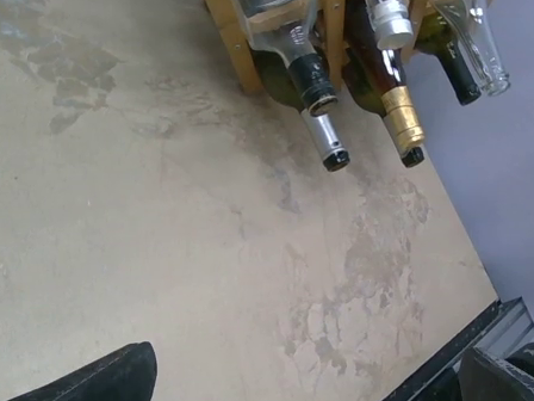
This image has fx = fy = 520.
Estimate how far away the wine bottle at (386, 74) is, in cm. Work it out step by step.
Physical size ≈ 4.1 cm
Endpoints: (367, 82), (402, 68)
Size in the image = √((402 − 367)² + (82 − 68)²) = 38 px
Distance = focal length × physical size ÷ size in the image = 520 × 4.1 ÷ 38 = 56.1 cm
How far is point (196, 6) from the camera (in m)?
0.600
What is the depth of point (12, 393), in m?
0.349
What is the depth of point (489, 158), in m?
0.846
